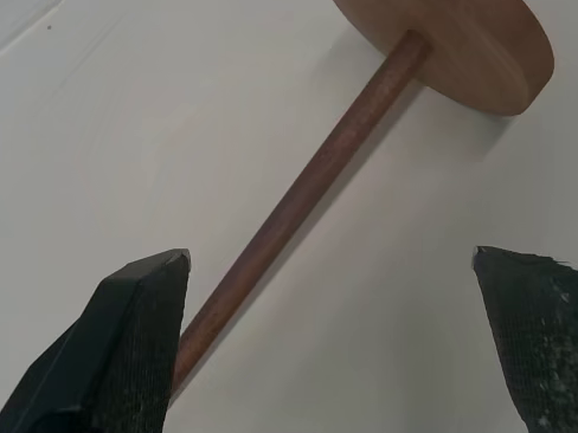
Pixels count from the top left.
Which is closer to the camera if you compare point (134,417) and point (428,97)? Tell me briefly.

The nearer one is point (134,417).

In this image, is point (145,304) over 4 inches away from the camera? (Y/N)

N

How far from the camera would you say point (332,267) is? Roughly is fine. Tell me briefly.

That's 7 inches.

